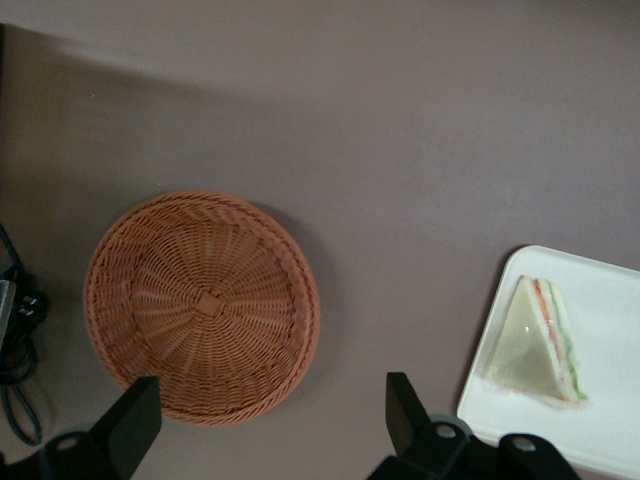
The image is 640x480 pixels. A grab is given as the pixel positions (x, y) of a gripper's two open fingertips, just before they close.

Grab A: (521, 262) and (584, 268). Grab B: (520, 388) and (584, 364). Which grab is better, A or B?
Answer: B

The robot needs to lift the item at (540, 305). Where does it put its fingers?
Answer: [[538, 400], [572, 333]]

